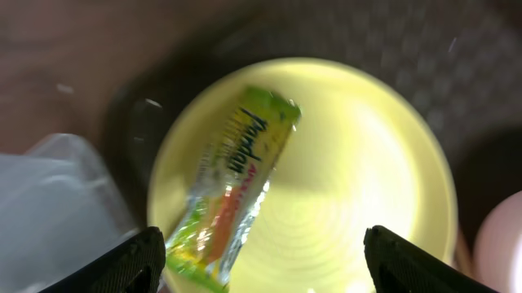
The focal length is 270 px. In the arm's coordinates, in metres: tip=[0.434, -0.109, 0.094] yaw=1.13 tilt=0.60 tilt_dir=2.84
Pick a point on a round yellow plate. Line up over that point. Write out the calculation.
Round yellow plate: pixel (361, 177)
Where the gripper would land: (273, 213)
Gap right in the picture: about 0.059 m
Gap up in the picture: about 0.025 m
Picture right, in the arm's axes = (cos(yaw), sin(yaw)) = (cos(1.13), sin(1.13)) = (0.427, 0.904)
Picture up, in the arm's axes = (-sin(yaw), cos(yaw)) = (-0.904, 0.427)
Move = gap right * picture right + gap up * picture up = 0.059 * (0.427, 0.904) + 0.025 * (-0.904, 0.427) = (0.003, 0.064) m
New position = tip + move = (0.434, -0.109) + (0.003, 0.064) = (0.437, -0.045) m
Length of the move = sqrt(0.003^2 + 0.064^2) = 0.064 m
Lined up to begin with (within 0.02 m)? 0.064 >= 0.02, so no
